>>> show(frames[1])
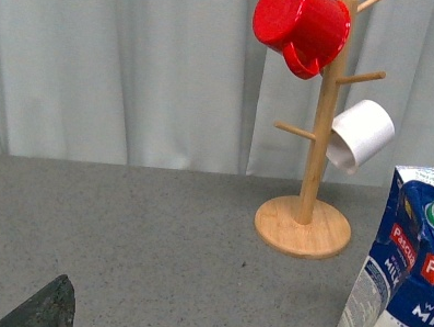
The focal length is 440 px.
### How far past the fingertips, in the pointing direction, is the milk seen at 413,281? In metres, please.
0.166 m forward.

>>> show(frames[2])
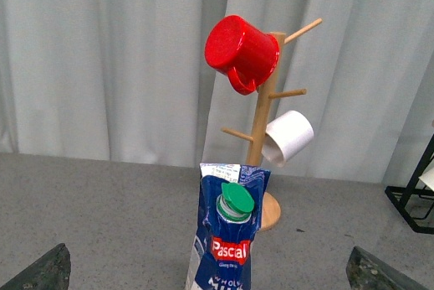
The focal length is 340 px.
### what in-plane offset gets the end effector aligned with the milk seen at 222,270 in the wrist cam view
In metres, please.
0.030 m right and 0.126 m down, then it's aligned.

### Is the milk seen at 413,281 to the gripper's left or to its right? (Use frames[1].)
It's right for the milk seen at 413,281.

